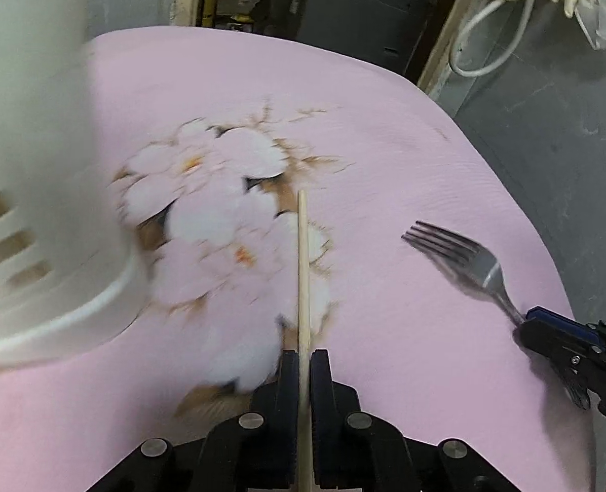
Input: For my depth test, please say which of the spot at (343, 486) and the spot at (315, 232) is the farther object.
Output: spot at (315, 232)
Input: In the actual world, the spot at (157, 129) is how far from the spot at (41, 281) in centimeters? Leave out the unit.
Output: 15.2
Input: Hey, which is nearer the camera, the spot at (41, 281) or the spot at (212, 26)?
Output: spot at (41, 281)
Input: Camera-to-spot at (315, 343) range in centimeters? Leave out the unit.
Output: 12.9
Input: If I drew a straight line from the spot at (315, 232) to the spot at (315, 343), how long would it be in centimeters? Leave out the unit.
Output: 6.2
Input: From the camera's point of view, is the spot at (484, 161) more than 10 cm away?
Output: yes
Input: Taking 10 cm as the threshold, is the spot at (157, 129) beyond it from the camera?
Output: yes
Input: What distance is there between the spot at (343, 486) and the spot at (212, 26) in centimeters? Leave out the unit.
Output: 185.0
